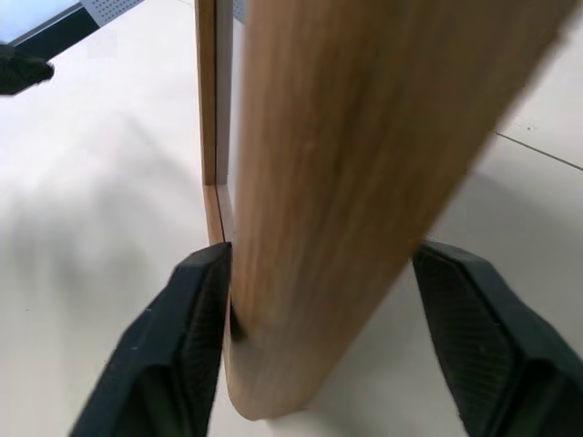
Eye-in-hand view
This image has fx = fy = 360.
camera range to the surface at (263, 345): 3.3 inches
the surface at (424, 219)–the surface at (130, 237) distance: 8.9 inches
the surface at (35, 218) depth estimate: 11.2 inches
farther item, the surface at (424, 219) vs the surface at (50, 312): the surface at (50, 312)
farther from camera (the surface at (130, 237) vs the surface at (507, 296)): the surface at (130, 237)
